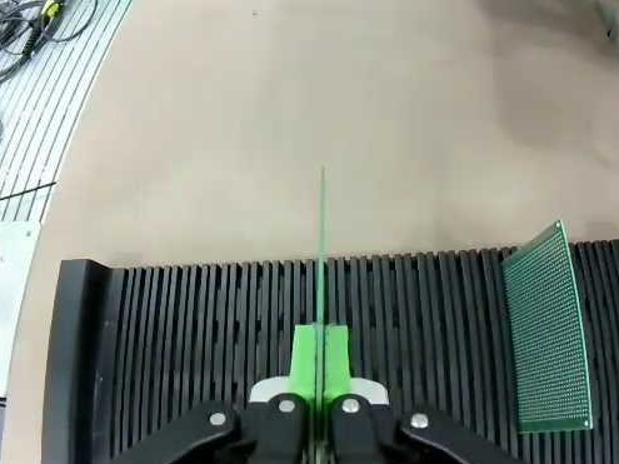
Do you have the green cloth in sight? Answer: Nope
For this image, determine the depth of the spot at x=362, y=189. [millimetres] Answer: 363 mm
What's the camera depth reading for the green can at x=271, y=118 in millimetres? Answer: I can't spot any green can.
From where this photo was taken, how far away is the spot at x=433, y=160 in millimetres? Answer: 364 mm
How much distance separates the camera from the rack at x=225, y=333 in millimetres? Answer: 311 mm
